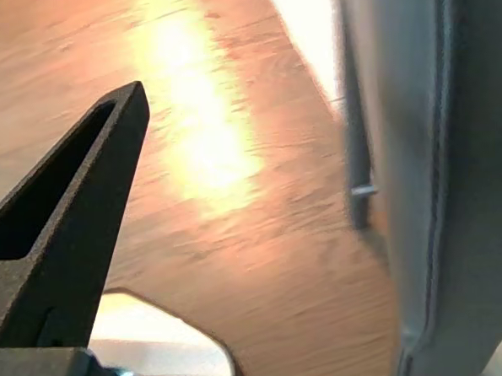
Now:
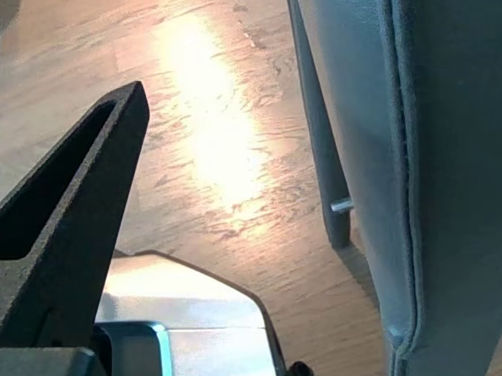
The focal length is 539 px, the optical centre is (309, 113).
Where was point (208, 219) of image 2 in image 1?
[174, 240]
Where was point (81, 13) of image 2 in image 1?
[51, 14]
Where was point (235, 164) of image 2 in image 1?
[204, 182]
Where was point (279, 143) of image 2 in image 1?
[249, 161]
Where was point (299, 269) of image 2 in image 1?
[264, 295]
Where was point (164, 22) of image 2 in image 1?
[136, 27]
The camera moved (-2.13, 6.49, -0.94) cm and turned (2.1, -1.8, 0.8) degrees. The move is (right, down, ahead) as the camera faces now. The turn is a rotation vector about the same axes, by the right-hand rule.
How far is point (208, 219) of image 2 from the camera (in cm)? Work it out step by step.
Same point in image 1: (174, 240)
Lens distortion: small
Corrected for the turn = (174, 240) rotated by (-2.1, 1.8, -0.8) degrees = (193, 262)
Disparity in y = 262 - 219 = 43 px
Pixels from centre = 262 - 113 = 149 px
Depth = (focal length * move down - pixels from centre * move ahead) / disparity = (539 * 6.49 - 149 * (-0.94)) / 43 = (3498.11 - (-140.06)) / 43 = 3638.17 / 43 = 84.6 cm
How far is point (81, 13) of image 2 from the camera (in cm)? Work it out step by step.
Same point in image 1: (51, 14)
Lens distortion: small
Corrected for the turn = (51, 14) rotated by (-2.1, 1.8, -0.8) degrees = (72, 39)
Disparity in y = 39 - 13 = 26 px
Pixels from centre = 39 - 113 = -74 px
Depth = (focal length * move down - pixels from centre * move ahead) / disparity = (539 * 6.49 - (-74) * (-0.94)) / 26 = (3498.11 - 69.56) / 26 = 3428.55 / 26 = 131.9 cm
